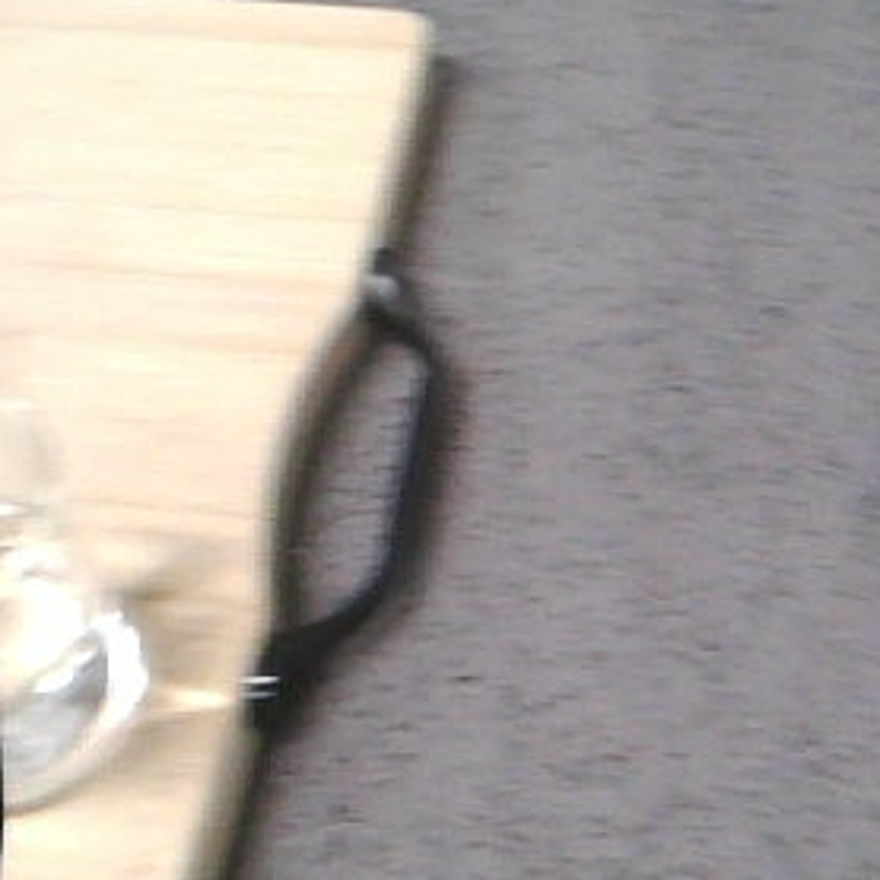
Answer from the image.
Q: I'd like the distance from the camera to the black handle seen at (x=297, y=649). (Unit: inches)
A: 11.1 inches.
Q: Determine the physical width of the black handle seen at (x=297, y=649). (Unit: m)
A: 0.030 metres.
